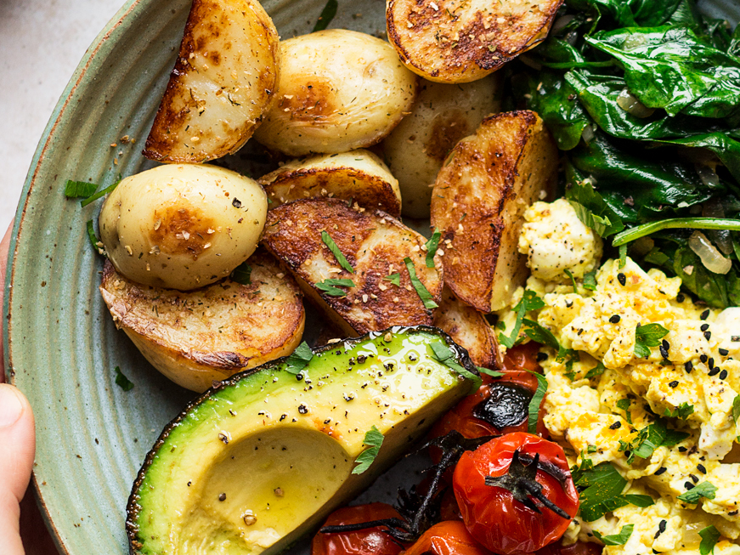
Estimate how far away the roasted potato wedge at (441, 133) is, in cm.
59.5
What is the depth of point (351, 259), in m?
0.580
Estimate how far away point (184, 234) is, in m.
0.567
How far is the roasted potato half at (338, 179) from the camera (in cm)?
58.5
